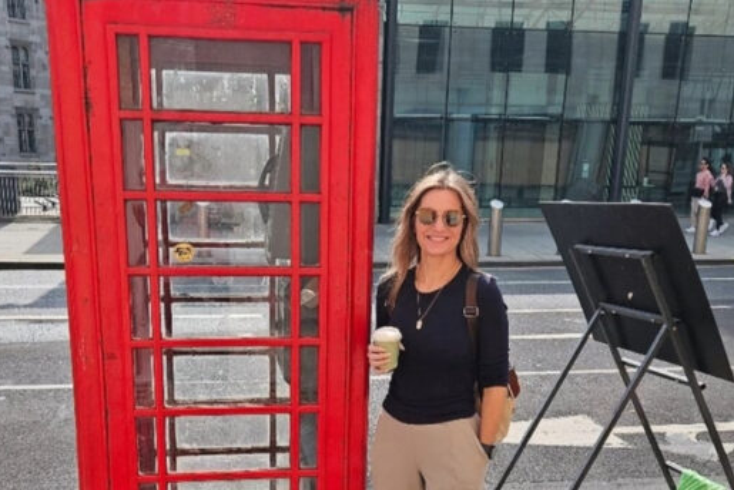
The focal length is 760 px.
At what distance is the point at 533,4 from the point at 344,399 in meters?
17.7

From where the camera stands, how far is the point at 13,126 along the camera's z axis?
34997mm

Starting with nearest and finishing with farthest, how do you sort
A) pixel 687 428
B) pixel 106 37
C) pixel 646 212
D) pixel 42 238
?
pixel 106 37, pixel 646 212, pixel 687 428, pixel 42 238

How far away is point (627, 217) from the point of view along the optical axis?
12.4 feet

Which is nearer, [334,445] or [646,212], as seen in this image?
[334,445]

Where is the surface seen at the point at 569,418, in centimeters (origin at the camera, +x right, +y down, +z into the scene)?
(174, 149, 645)

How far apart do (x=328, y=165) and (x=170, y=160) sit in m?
0.57

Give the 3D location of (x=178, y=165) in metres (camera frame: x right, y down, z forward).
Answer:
(-0.67, -0.28, 2.72)

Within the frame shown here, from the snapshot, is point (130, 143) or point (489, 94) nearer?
point (130, 143)

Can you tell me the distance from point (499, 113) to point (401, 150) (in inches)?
105

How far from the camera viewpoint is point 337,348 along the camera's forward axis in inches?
109

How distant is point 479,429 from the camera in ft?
8.92

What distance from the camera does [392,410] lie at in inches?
110

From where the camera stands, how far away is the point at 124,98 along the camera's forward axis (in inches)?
99.7

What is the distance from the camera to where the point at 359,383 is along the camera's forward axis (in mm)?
2820

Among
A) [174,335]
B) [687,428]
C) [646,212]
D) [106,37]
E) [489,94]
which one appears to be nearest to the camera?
[106,37]

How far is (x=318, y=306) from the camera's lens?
9.01 ft

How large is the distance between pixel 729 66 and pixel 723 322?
42.0ft

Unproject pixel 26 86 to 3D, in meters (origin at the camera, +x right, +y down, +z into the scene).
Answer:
(-15.78, -7.33, 35.53)

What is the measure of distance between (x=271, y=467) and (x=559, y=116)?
17.8m

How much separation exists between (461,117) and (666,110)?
570cm

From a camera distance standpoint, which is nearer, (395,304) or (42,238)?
(395,304)

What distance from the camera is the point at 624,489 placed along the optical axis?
16.7 feet
